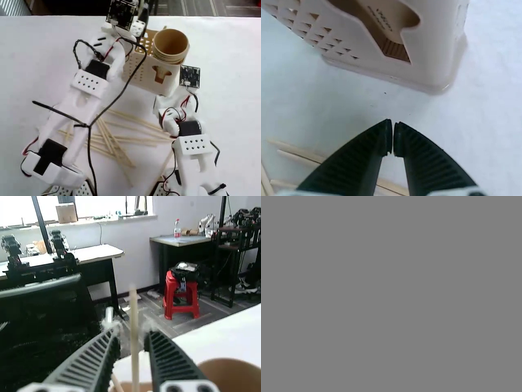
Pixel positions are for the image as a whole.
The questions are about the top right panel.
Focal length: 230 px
The camera sees the basket at (x=441, y=39) at a depth of 5 inches.
The camera sees the point at (x=263, y=84) at a depth of 10 inches.
The camera sees the point at (x=386, y=57) at a depth of 7 inches.
The camera sees the point at (x=322, y=65) at a depth of 10 inches.
The camera sees the point at (x=329, y=88) at a depth of 9 inches.
